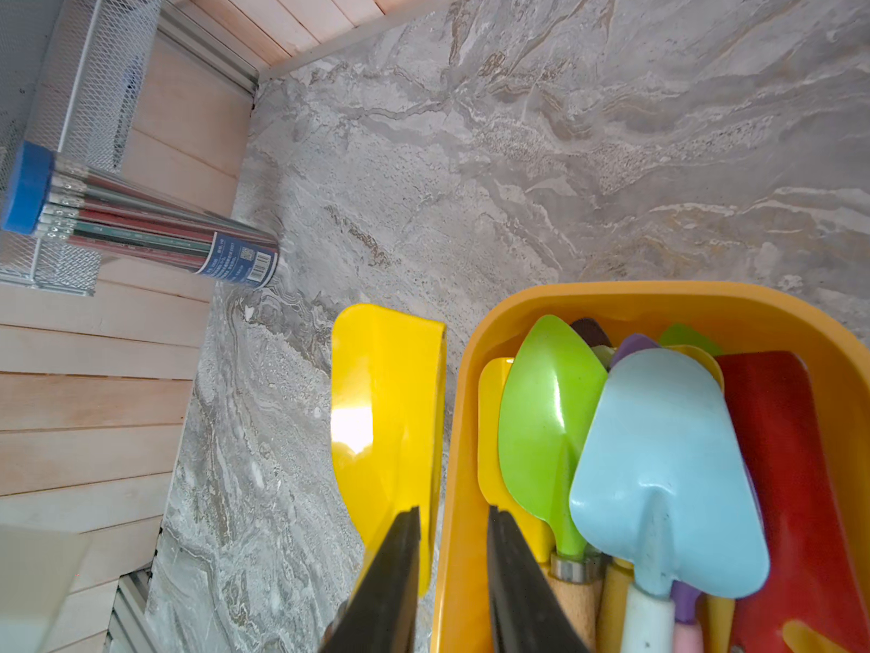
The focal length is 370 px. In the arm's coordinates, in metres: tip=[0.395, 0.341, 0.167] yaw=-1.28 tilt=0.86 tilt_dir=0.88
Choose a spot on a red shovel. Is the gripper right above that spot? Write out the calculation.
Red shovel: at (809, 592)
Where the gripper would land: (571, 475)
Gap right in the image ≈ 0.081 m
Gap up in the image ≈ -0.028 m
Image right, in the arm's axes = (cos(yaw), sin(yaw)) = (cos(-1.28), sin(-1.28)) = (0.287, -0.958)
Image up, in the arm's axes = (-sin(yaw), cos(yaw)) = (0.958, 0.287)
Move = gap right × image right + gap up × image up = 0.081 × (0.287, -0.958) + (-0.028) × (0.958, 0.287) = (-0.004, -0.086) m
Target = tip + move = (0.395, 0.341) + (-0.004, -0.086) = (0.391, 0.255) m
Length of the move = √((-0.004)² + (-0.086)²) = 0.086 m
Lined up (within 0.02 m)? 0.086 ≥ 0.02, so no
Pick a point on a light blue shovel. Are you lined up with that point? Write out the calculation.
Light blue shovel: at (664, 504)
Where the gripper would land: (571, 475)
Gap right in the image ≈ 0.038 m
Gap up in the image ≈ -0.008 m
Image right, in the arm's axes = (cos(yaw), sin(yaw)) = (cos(-1.28), sin(-1.28)) = (0.287, -0.958)
Image up, in the arm's axes = (-sin(yaw), cos(yaw)) = (0.958, 0.287)
Move = gap right × image right + gap up × image up = 0.038 × (0.287, -0.958) + (-0.008) × (0.958, 0.287) = (0.003, -0.039) m
Target = tip + move = (0.395, 0.341) + (0.003, -0.039) = (0.398, 0.302) m
Length of the move = √(0.003² + (-0.039)²) = 0.039 m
Lined up (within 0.02 m)? 0.039 ≥ 0.02, so no
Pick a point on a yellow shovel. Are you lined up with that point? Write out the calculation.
Yellow shovel: at (388, 345)
Where the gripper would land: (571, 475)
Gap right in the image ≈ -0.033 m
Gap up in the image ≈ 0.049 m
Image right, in the arm's axes = (cos(yaw), sin(yaw)) = (cos(-1.28), sin(-1.28)) = (0.287, -0.958)
Image up, in the arm's axes = (-sin(yaw), cos(yaw)) = (0.958, 0.287)
Move = gap right × image right + gap up × image up = -0.033 × (0.287, -0.958) + 0.049 × (0.958, 0.287) = (0.037, 0.046) m
Target = tip + move = (0.395, 0.341) + (0.037, 0.046) = (0.432, 0.387) m
Length of the move = √(0.037² + 0.046²) = 0.059 m
Lined up (within 0.02 m)? 0.059 ≥ 0.02, so no
